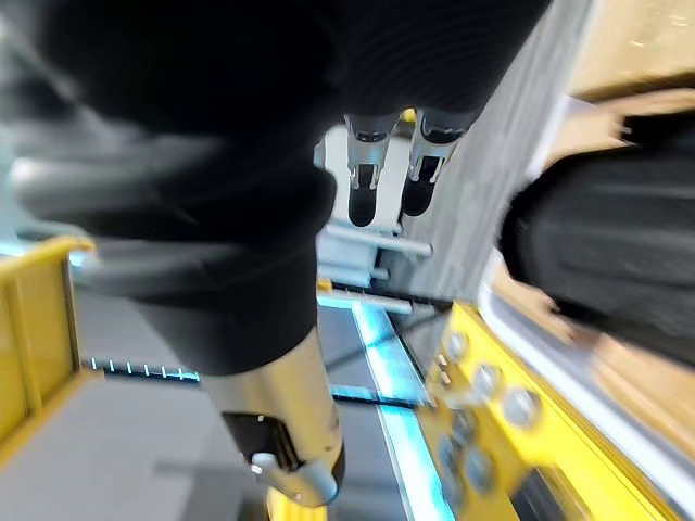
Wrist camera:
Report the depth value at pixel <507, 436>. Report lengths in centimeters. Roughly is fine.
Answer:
63
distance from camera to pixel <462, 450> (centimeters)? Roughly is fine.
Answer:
75
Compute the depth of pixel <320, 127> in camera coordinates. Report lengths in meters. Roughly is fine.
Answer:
0.05
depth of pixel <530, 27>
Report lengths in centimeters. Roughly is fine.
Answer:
7
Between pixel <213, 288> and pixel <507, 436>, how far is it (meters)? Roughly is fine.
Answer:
0.74
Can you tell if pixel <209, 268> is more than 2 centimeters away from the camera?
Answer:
Yes
